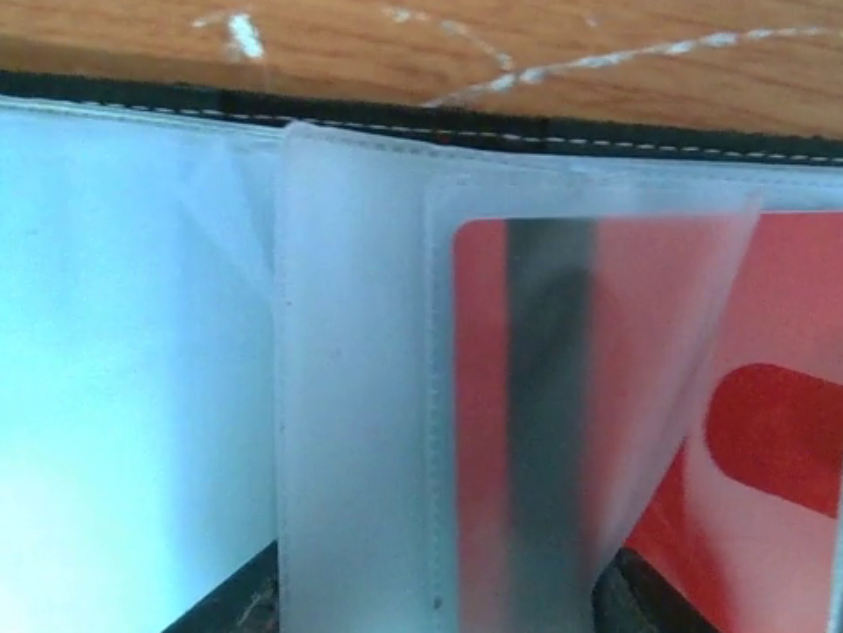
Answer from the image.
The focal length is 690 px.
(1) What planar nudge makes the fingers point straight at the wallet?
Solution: I'd say 0.1 centimeters left and 2.8 centimeters up.
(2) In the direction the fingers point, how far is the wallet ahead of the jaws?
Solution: 1.2 centimeters.
